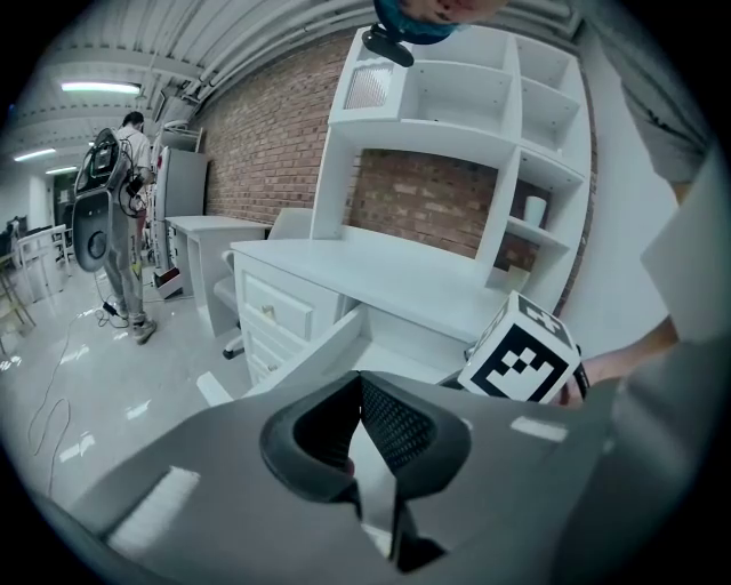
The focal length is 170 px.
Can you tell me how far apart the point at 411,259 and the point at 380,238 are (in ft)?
0.673

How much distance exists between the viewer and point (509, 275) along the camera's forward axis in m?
0.493

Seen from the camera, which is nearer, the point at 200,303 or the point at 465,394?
the point at 465,394

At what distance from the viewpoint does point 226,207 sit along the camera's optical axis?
4.816 feet

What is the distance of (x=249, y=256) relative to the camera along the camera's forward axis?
15.91 inches

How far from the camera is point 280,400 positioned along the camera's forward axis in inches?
2.64

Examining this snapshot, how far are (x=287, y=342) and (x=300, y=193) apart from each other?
1051 millimetres

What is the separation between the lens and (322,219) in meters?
0.762

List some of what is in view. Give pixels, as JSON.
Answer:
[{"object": "person", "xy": [128, 217]}]

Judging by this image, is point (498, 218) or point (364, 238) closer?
point (498, 218)

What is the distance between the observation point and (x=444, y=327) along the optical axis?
25.3 cm

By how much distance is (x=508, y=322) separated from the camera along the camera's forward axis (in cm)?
9.7

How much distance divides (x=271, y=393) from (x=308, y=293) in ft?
0.917

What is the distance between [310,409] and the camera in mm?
63

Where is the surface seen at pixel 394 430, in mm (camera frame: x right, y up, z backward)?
(17, -71, -74)

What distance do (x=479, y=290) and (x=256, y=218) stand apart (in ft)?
5.409

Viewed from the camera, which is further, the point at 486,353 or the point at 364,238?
the point at 364,238

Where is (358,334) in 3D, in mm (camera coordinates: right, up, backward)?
(-8, -99, -388)
